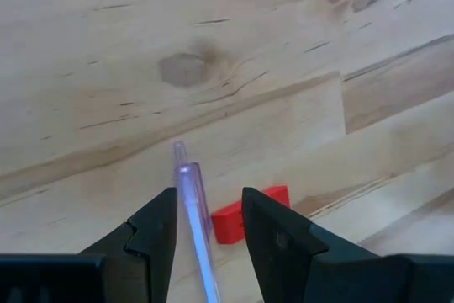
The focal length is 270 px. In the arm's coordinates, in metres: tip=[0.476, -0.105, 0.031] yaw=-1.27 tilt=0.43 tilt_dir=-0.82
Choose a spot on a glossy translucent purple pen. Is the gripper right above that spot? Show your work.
Glossy translucent purple pen: pixel (196, 209)
Where the gripper would land: (183, 180)
Error right in the picture ≈ 0.005 m
Error up in the picture ≈ -0.016 m
Picture right, in the arm's axes = (cos(yaw), sin(yaw)) = (cos(-1.27), sin(-1.27)) = (0.296, -0.955)
Picture up, in the arm's axes = (-sin(yaw), cos(yaw)) = (0.955, 0.296)
Move = error right * picture right + error up * picture up = 0.005 * (0.296, -0.955) + (-0.016) * (0.955, 0.296) = (-0.014, -0.010) m
Target = tip + move = (0.476, -0.105) + (-0.014, -0.010) = (0.462, -0.115) m
Distance to move = sqrt((-0.014)^2 + (-0.010)^2) = 0.017 m
Lined up (within 0.02 m)? 0.017 < 0.02, so yes
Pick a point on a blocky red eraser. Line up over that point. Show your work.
Blocky red eraser: pixel (230, 224)
Where the gripper would land: (183, 180)
Error right in the picture ≈ 0.027 m
Error up in the picture ≈ -0.028 m
Picture right, in the arm's axes = (cos(yaw), sin(yaw)) = (cos(-1.27), sin(-1.27)) = (0.296, -0.955)
Picture up, in the arm's axes = (-sin(yaw), cos(yaw)) = (0.955, 0.296)
Move = error right * picture right + error up * picture up = 0.027 * (0.296, -0.955) + (-0.028) * (0.955, 0.296) = (-0.019, -0.034) m
Target = tip + move = (0.476, -0.105) + (-0.019, -0.034) = (0.457, -0.139) m
Distance to move = sqrt((-0.019)^2 + (-0.034)^2) = 0.039 m
Lined up before moving (within 0.02 m)? 0.039 >= 0.02, so no
